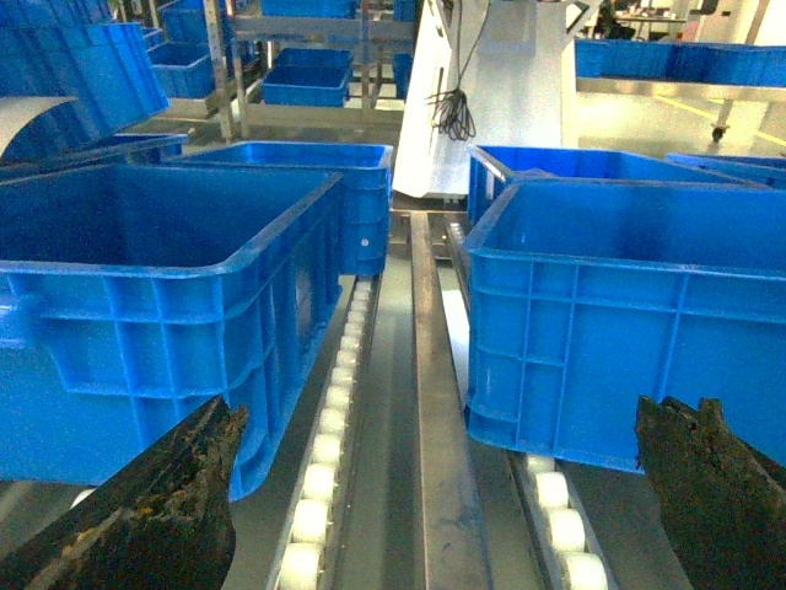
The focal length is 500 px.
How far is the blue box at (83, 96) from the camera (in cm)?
82.1
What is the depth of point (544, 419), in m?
0.362
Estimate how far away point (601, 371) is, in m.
0.335
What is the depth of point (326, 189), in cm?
52.4
